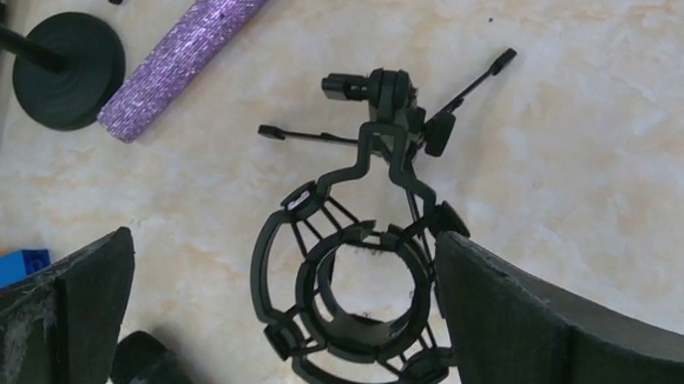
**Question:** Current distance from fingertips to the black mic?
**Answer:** 26.8 cm

